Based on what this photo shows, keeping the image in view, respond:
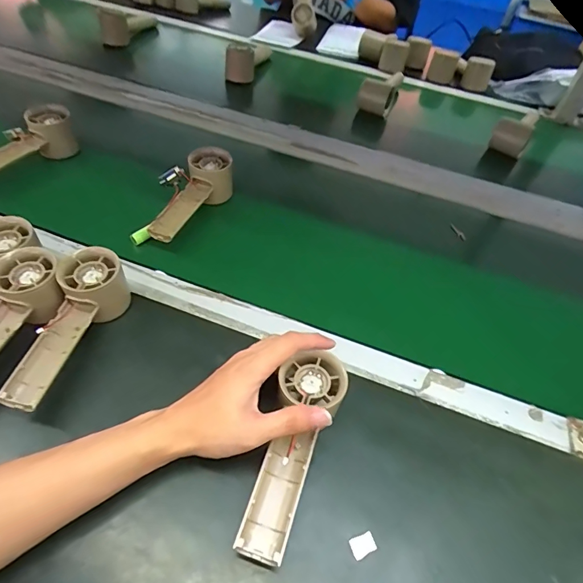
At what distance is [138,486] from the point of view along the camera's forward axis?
12.36 inches

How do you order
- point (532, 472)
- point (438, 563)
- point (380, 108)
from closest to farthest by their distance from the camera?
1. point (438, 563)
2. point (532, 472)
3. point (380, 108)

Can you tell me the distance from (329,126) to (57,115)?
90.0cm

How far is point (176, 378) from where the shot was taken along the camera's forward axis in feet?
1.330

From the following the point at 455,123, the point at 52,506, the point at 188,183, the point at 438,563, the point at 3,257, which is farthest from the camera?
the point at 455,123

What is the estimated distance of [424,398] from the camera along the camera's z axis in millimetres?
397

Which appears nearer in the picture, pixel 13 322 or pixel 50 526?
pixel 50 526

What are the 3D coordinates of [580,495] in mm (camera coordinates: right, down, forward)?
(245, 172, 345)

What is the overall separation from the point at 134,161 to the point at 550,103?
2.852 ft

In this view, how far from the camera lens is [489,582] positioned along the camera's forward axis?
0.297 m

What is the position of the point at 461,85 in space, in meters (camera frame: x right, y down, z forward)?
(0.377, -0.457, 0.905)

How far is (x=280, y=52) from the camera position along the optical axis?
3.216 ft

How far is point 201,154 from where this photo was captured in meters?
0.544

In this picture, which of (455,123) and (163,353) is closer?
(163,353)

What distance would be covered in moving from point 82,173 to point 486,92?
2.739 feet

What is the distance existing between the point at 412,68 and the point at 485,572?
989mm

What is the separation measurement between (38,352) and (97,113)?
453 mm

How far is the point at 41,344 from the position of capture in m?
0.369

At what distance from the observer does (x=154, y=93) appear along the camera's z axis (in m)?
0.731

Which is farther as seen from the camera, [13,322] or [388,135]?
[388,135]

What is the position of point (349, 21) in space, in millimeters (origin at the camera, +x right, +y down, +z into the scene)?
(168, -776, 1171)

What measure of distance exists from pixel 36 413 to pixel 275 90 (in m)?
1.010

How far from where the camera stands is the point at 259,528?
11.52 inches
